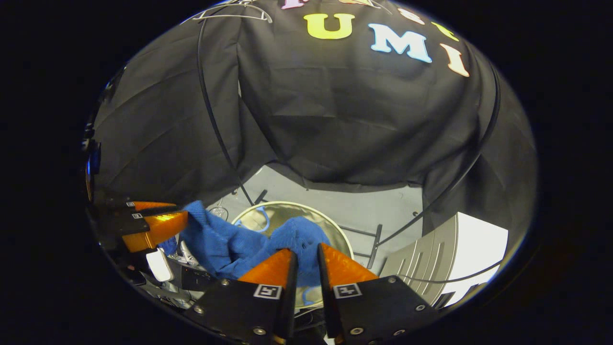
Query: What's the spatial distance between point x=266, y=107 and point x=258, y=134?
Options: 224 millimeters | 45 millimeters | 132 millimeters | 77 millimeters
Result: 224 millimeters
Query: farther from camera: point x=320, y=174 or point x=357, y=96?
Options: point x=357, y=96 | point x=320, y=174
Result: point x=320, y=174
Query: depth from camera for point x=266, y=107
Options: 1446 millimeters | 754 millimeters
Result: 754 millimeters
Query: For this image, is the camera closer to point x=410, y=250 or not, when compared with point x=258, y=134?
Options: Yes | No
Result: Yes
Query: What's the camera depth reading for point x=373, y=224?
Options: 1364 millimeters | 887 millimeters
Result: 887 millimeters
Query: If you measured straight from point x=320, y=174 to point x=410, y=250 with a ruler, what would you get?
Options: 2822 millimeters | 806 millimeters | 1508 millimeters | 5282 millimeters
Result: 806 millimeters
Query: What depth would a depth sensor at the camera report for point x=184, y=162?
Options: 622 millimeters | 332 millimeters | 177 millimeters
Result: 622 millimeters
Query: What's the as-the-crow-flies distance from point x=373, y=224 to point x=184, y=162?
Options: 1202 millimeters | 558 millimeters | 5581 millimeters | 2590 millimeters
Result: 1202 millimeters
